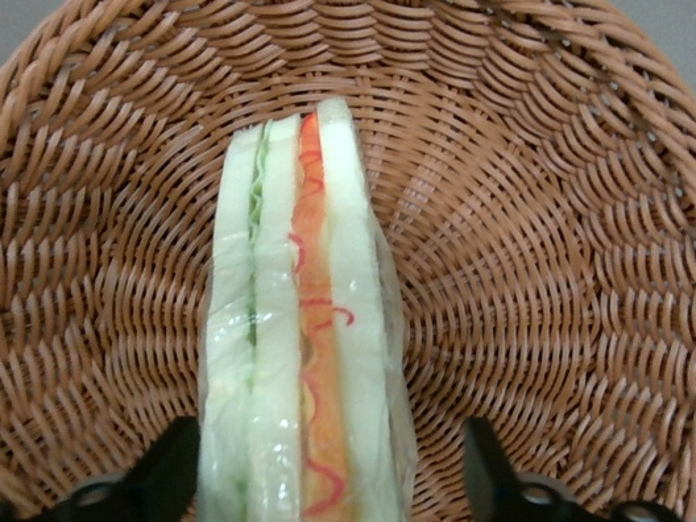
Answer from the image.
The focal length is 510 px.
What's the depth of the spot at (42, 140) in this frame? approximately 183 millimetres
Camera distance of the spot at (663, 319)? approximately 185 millimetres
How far away from the viewer does the spot at (50, 315) sit? approximately 215 millimetres
Camera-to-spot at (576, 255) range? approximately 209 millimetres
what depth is the spot at (90, 7) at approximately 163 millimetres
Can you tell if the spot at (332, 7) is closer to the camera than the spot at (299, 239)? no
